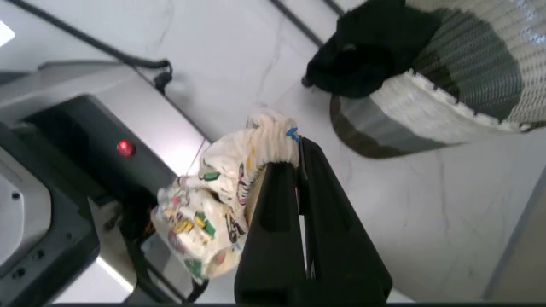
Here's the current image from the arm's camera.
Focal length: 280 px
<question>the depth at the surface at 208,53 in centimeters? Reply in plain English.</question>
<answer>The surface at 208,53 is at a depth of 82.2 cm.</answer>
<question>Seen from the camera, which is farther off, the surface at 142,273 or the surface at 468,264? Reply in plain English.</question>
<answer>As for the surface at 142,273 and the surface at 468,264, the farther away is the surface at 468,264.</answer>
<question>Work out how far the surface at 61,66 is from the camera's viewpoint. Report lengths in centimeters. Reply in plain English.</question>
<answer>From the lens, the surface at 61,66 is about 50.7 cm away.</answer>
<question>How far into the scene is the surface at 32,191, counting from the camera in centimeters? Reply in plain English.</question>
<answer>The image puts the surface at 32,191 at a depth of 27.8 cm.</answer>
<question>Quick one: the surface at 29,176 nearer the lens than the surface at 120,176?</question>
<answer>Yes</answer>
